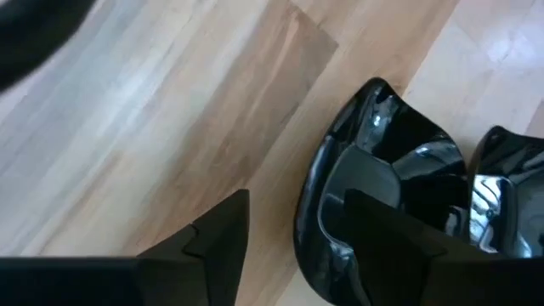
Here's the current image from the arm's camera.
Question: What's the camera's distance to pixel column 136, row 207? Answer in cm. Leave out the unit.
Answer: 11.0

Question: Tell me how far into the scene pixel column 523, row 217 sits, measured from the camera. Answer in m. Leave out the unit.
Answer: 0.126

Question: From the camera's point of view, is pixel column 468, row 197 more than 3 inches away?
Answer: Yes.

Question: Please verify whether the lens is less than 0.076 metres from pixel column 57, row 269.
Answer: Yes.

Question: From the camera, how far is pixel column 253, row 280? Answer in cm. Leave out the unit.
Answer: 12.5

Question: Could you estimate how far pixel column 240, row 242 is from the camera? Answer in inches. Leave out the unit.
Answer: 3.4

